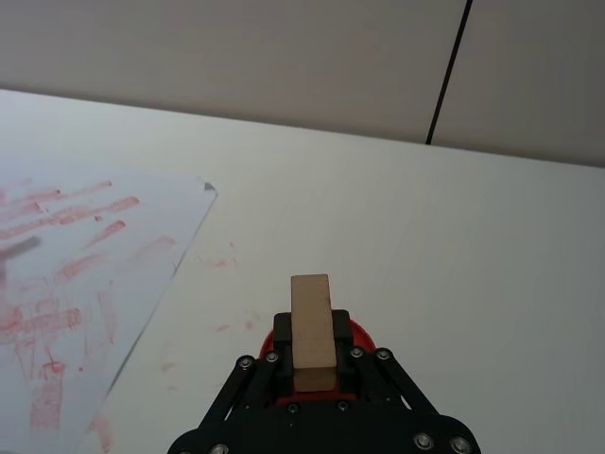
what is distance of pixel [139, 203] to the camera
293 mm
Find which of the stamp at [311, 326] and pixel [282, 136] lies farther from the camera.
Pixel [282, 136]
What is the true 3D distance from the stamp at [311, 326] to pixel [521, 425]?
125 mm
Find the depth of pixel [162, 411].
184 mm
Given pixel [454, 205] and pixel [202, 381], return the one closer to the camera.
Pixel [202, 381]
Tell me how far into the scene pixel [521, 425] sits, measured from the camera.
185 mm
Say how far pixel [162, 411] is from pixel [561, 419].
202 mm
